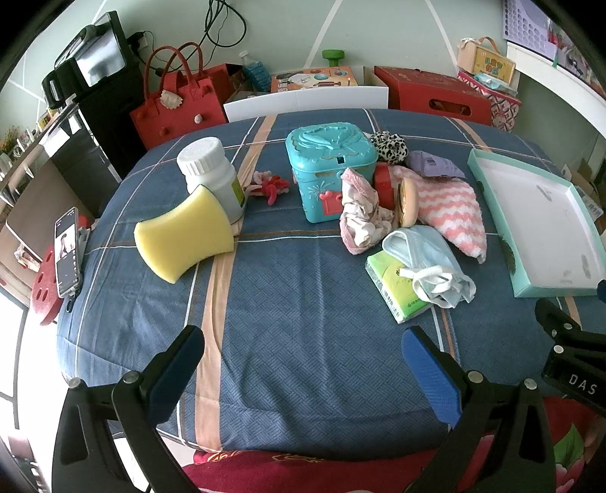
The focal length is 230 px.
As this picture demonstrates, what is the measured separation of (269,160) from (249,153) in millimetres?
52

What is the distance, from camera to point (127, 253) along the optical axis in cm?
27.0

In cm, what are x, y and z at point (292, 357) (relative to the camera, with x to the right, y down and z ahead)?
(-0.8, 7.8, 17.9)

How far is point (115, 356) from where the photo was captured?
0.190m

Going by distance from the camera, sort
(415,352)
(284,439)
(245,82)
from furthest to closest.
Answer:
(245,82), (284,439), (415,352)

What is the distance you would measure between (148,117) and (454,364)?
776 mm

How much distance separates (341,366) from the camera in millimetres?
169

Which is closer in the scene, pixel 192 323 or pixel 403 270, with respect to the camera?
pixel 403 270

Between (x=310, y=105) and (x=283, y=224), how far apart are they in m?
0.388

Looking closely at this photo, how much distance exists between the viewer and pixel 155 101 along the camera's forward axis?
434 millimetres

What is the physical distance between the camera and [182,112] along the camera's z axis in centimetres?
47.5

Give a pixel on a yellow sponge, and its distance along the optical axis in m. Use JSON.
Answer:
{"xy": [186, 233], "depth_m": 0.203}

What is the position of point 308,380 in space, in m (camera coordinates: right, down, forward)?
(0.005, 0.094, 0.166)

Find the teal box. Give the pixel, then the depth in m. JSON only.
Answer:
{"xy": [328, 171], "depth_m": 0.188}

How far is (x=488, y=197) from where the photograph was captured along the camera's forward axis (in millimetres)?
223

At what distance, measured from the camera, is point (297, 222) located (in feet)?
0.846

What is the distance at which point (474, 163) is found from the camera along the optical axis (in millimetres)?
252

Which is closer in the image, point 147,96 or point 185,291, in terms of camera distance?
point 185,291

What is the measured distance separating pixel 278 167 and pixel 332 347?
254mm

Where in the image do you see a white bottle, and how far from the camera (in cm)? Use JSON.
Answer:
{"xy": [212, 175], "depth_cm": 21.4}

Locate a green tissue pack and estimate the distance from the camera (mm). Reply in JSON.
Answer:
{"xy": [394, 283], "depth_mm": 179}

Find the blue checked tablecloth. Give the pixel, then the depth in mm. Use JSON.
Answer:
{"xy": [303, 322], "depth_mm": 194}
